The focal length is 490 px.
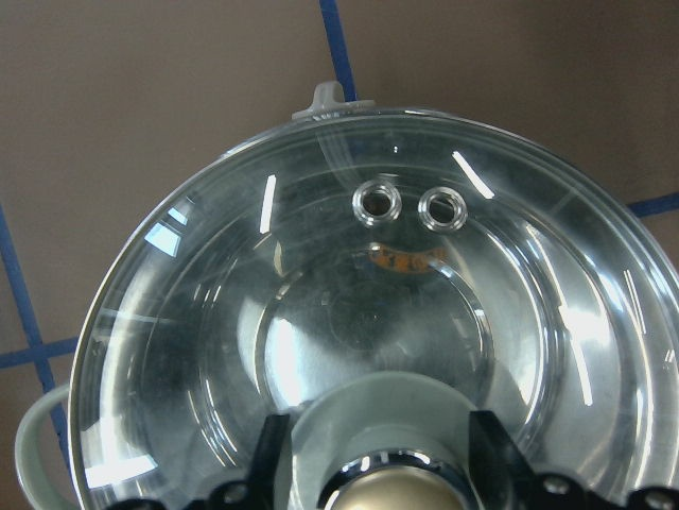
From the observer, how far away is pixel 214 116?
1.006 ft

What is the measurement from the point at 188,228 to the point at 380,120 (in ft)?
0.27

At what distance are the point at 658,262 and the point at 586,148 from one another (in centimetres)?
15.1

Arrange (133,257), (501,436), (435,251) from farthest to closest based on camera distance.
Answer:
(435,251) → (133,257) → (501,436)

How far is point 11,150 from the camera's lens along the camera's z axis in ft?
1.03

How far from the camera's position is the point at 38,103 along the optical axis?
0.31 metres

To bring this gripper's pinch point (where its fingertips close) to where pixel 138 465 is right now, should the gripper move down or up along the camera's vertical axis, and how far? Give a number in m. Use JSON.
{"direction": "down", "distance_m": 0.027}

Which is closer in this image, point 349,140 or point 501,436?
point 501,436

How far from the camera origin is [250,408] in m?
0.27

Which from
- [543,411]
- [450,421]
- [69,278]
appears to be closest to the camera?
[450,421]

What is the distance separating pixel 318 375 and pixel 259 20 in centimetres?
21.7

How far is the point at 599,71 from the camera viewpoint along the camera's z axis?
0.30 m

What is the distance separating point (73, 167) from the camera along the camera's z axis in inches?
12.32

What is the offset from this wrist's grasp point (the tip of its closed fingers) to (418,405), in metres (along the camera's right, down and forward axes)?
(0.013, -0.010, 0.001)

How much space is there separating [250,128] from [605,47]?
0.22 m

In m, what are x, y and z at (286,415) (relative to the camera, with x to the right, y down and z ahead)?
(-0.019, 0.052, 0.154)

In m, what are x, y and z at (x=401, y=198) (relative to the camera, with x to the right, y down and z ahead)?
(0.026, -0.025, 0.229)

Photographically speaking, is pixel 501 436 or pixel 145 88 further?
pixel 145 88

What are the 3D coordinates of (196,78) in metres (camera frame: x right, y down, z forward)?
(-0.093, -0.108, 0.305)

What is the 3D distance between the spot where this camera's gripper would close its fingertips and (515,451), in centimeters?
4.7

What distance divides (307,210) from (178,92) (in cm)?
13.4

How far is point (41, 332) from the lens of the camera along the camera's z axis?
1.067 ft

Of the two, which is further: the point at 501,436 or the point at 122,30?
the point at 122,30

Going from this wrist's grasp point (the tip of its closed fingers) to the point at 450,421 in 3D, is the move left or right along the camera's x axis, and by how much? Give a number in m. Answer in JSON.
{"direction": "right", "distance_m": 0.023}

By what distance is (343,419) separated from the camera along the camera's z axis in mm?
161

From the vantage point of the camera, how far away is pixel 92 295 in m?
0.32

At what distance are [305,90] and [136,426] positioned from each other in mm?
209
